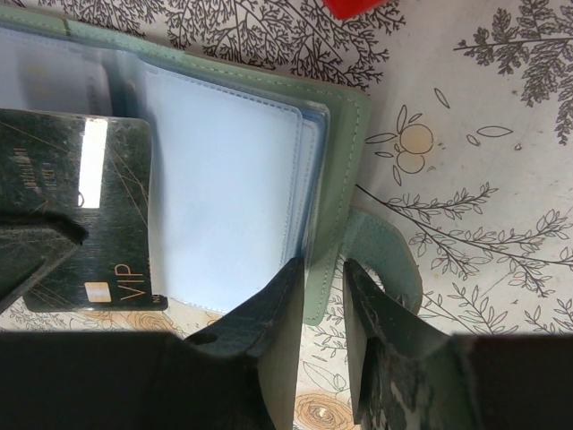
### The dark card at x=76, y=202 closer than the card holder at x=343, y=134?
No

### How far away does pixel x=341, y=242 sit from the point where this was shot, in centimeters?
14.1 cm

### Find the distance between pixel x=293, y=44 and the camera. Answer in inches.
4.4 in

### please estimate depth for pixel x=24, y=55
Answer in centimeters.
13.7 cm

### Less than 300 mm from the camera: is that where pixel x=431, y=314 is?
Yes

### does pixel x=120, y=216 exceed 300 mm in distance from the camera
No

